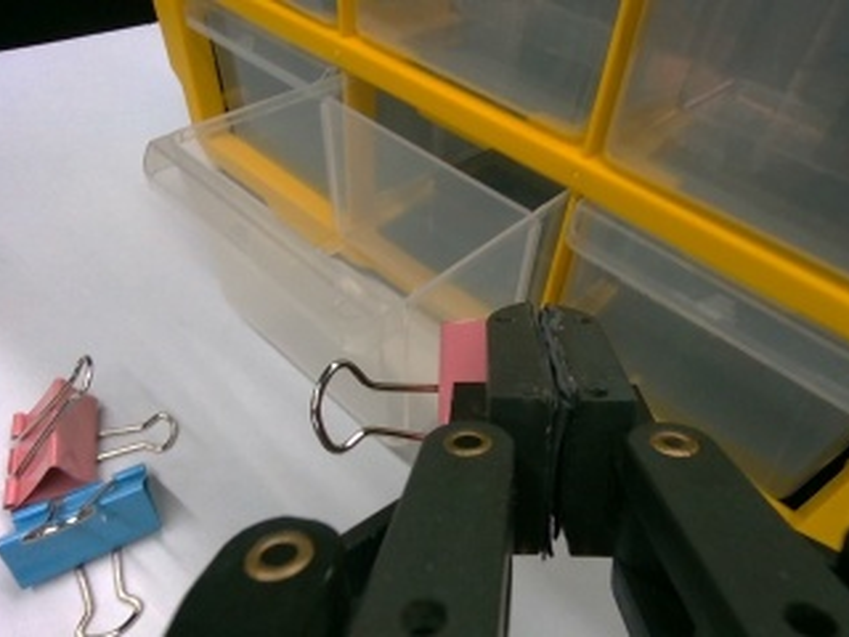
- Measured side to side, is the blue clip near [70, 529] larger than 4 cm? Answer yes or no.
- No.
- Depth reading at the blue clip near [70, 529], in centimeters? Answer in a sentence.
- It's 18.5 cm away.
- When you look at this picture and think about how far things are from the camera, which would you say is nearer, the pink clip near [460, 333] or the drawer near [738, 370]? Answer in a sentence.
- I'd say the pink clip.
